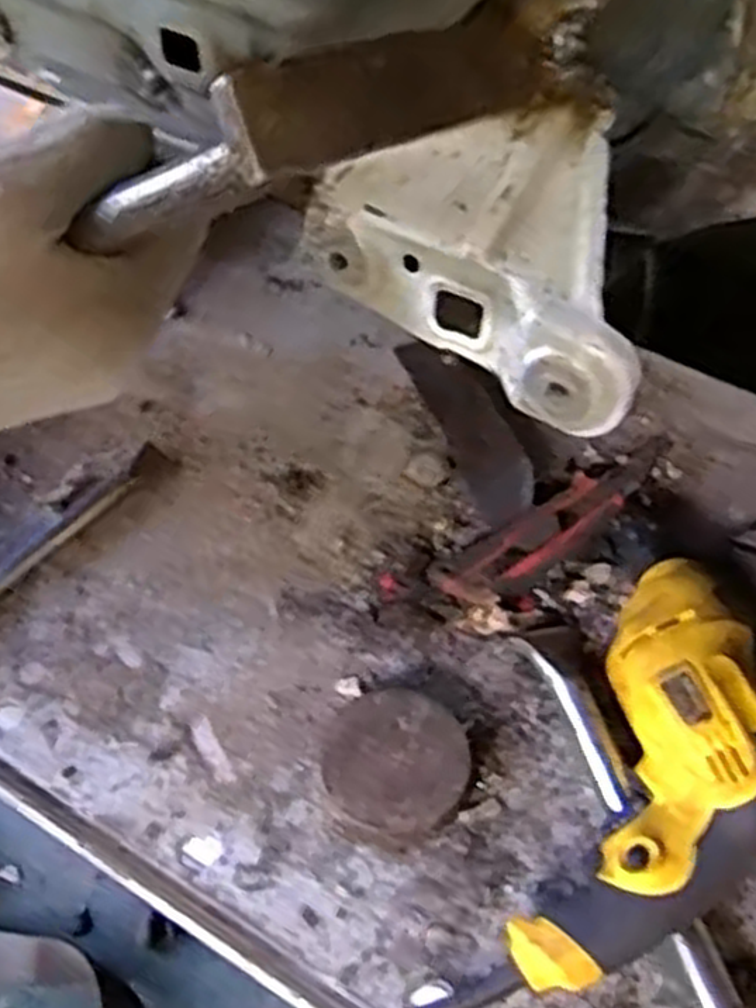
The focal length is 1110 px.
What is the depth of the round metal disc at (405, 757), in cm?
61.6
